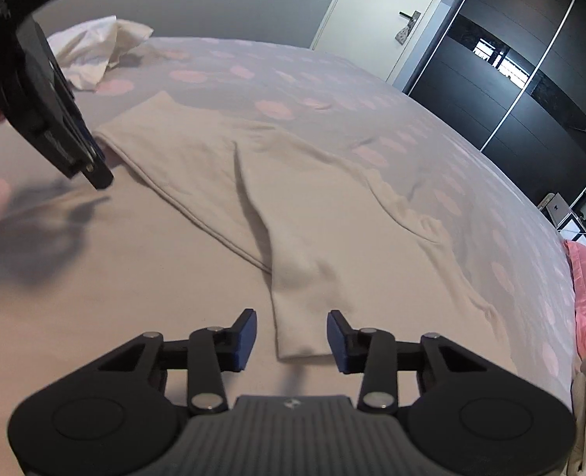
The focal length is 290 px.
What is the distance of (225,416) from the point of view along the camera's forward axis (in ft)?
0.162

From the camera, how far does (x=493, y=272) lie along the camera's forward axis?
0.419 m

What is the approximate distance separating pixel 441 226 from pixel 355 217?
189 mm

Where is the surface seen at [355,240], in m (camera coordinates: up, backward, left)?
(-0.003, -0.306, -0.066)

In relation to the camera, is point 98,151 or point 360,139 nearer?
point 98,151

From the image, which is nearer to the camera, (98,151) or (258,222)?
(98,151)

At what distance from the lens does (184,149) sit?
28.9 cm

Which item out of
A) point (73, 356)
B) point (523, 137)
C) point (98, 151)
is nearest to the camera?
point (73, 356)

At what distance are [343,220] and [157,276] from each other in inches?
8.06

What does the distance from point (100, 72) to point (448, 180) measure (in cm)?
75.0

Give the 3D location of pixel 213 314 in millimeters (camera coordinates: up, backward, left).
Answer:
(-53, -193, 55)

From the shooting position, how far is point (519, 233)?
65.1cm

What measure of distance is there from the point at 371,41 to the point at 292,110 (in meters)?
2.147

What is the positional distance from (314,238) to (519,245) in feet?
2.084

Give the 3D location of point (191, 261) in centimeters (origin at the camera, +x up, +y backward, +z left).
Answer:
(-1.8, -21.5, 7.8)

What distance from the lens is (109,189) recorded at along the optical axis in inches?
9.05

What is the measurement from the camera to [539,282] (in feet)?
1.661

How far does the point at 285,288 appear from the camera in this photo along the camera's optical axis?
226 mm

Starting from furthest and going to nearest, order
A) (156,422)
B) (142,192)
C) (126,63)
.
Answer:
(126,63) → (142,192) → (156,422)

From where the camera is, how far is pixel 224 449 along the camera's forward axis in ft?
0.133

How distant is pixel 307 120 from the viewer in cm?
49.6

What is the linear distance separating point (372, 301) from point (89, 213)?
0.261 m

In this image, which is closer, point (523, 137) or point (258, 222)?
point (258, 222)
